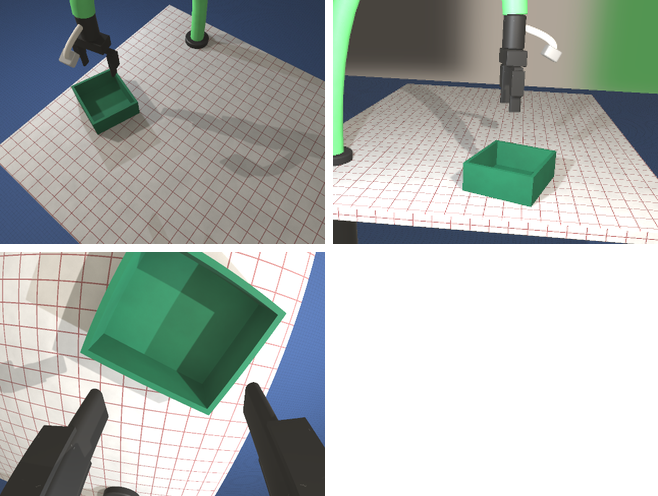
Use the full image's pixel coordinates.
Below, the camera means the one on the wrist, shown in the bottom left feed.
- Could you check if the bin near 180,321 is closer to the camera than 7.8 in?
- Nope.
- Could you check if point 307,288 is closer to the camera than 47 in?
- Yep.
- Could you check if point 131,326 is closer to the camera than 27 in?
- Yep.
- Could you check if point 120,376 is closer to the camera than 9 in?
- Nope.
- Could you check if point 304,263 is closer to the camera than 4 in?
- Nope.
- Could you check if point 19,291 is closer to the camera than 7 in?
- Nope.
